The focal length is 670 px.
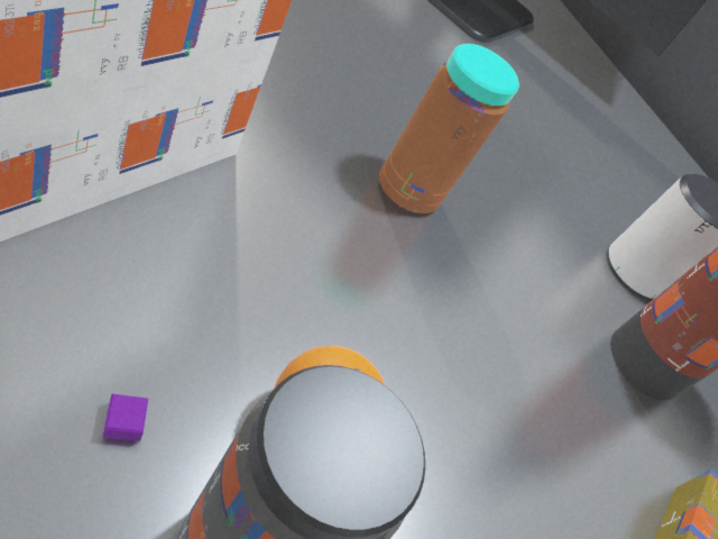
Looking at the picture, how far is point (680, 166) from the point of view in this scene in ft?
2.88

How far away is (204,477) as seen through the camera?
38.4 cm

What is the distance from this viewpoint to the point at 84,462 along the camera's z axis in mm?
364

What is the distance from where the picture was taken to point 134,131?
43.7cm

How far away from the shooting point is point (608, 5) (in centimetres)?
81.8

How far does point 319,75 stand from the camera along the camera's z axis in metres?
0.67

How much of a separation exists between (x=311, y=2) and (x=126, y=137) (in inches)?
15.53

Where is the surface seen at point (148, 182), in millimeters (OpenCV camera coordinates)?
(-152, -63, 493)

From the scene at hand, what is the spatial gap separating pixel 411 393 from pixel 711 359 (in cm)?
25.0

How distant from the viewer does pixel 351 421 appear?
264 mm

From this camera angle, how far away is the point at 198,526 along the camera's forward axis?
0.30m

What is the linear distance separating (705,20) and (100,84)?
0.85 metres

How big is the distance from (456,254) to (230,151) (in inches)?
8.27

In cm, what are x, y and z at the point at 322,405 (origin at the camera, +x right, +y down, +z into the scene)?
(-1.4, 5.3, 26.3)

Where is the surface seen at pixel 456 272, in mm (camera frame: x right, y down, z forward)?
(83, 2, 575)

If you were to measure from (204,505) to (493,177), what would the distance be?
482mm

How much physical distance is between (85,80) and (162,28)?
0.05 meters

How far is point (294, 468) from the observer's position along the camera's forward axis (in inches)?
9.54
